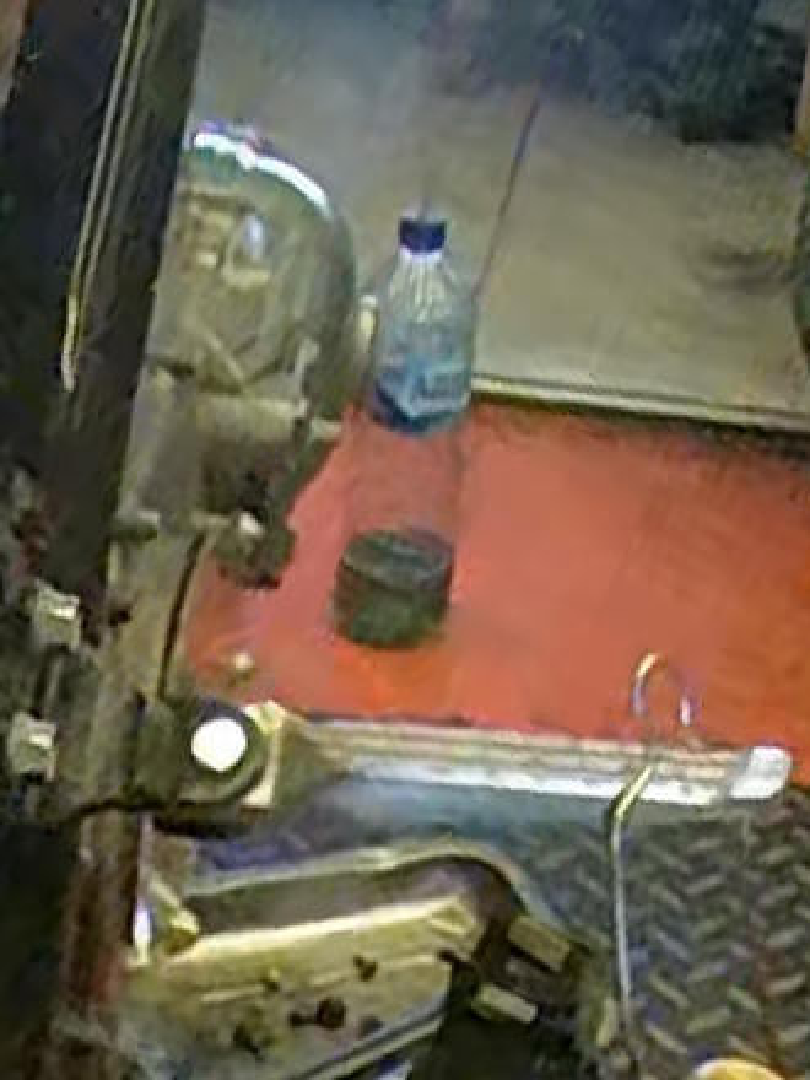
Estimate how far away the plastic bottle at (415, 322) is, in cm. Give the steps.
Endpoints: (439, 213), (410, 433)
Physical size: about 15.6 cm
Size in the image = sqrt((439 - 410)^2 + (433 - 213)^2) = 222 px
Focal length: about 1910 px
Depth = focal length * physical size / size in the image = 1910 * 15.6 / 222 = 134.2 cm
